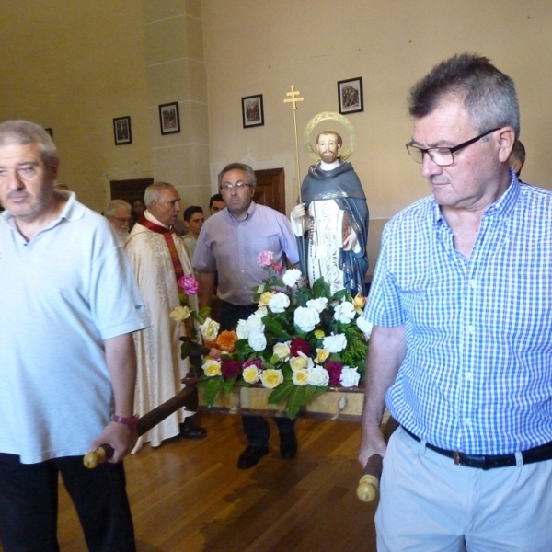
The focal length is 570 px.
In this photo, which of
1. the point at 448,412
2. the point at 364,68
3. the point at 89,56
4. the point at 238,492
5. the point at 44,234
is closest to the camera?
the point at 448,412

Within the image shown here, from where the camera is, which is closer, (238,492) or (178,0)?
(238,492)

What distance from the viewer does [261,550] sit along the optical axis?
8.10 feet

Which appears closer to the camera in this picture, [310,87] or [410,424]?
[410,424]

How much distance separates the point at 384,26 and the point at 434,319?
5.49 meters

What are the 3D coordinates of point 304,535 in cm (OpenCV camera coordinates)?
(13, 116, 256)

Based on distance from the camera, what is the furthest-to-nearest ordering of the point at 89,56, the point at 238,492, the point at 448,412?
the point at 89,56, the point at 238,492, the point at 448,412

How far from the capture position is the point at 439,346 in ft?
4.24

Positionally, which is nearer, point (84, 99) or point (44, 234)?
point (44, 234)

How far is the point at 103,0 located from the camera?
25.7 ft

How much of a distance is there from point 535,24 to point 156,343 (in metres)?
4.45

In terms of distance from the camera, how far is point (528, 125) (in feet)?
17.6

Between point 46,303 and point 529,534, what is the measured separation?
1314mm

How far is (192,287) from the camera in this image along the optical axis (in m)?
2.53

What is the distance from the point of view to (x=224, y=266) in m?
3.45

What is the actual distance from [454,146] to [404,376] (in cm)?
58

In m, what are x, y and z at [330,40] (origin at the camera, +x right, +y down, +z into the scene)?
(0.61, -2.60, 6.32)

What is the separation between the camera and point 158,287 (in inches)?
144

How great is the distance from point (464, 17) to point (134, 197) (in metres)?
4.75

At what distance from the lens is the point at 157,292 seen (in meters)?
3.65

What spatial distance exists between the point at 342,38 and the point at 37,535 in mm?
5859

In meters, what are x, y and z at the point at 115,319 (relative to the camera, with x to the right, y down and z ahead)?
(-0.46, 0.12, 1.62)

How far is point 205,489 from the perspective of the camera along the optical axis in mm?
3045
